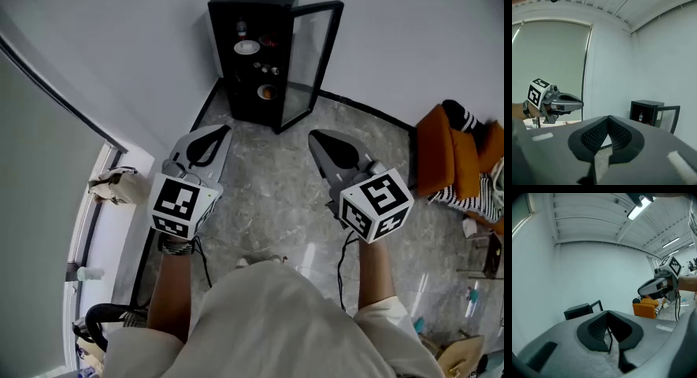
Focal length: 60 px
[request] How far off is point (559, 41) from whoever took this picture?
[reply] 26.6 inches
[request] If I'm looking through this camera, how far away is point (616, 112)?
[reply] 42.8 inches
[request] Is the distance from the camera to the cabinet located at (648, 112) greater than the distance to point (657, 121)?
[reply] yes
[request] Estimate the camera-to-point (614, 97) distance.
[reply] 40.9 inches
